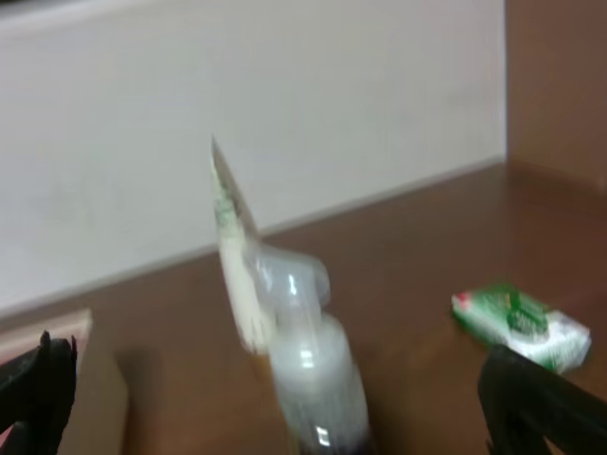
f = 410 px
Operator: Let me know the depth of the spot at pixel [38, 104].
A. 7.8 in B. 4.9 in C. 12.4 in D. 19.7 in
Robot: D
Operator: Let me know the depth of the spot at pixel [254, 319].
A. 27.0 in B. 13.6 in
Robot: B
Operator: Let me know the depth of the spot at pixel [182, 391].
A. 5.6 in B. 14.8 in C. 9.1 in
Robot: B
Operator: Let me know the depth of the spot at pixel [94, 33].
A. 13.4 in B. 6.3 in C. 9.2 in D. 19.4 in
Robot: D
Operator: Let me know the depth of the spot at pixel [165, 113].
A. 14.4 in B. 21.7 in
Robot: B
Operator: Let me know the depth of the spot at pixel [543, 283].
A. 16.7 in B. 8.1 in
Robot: A
